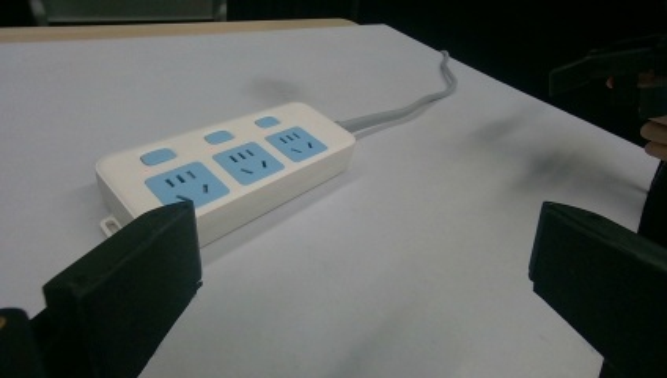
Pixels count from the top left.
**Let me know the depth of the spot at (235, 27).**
Looks like 47.4 centimetres.

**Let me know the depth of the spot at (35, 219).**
Looks like 18.7 centimetres.

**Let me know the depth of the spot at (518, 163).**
Looks like 36.2 centimetres.

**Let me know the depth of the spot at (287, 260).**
Looks like 20.3 centimetres.

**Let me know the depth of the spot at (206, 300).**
Looks like 17.4 centimetres.

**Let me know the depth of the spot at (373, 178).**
Looks like 28.4 centimetres.

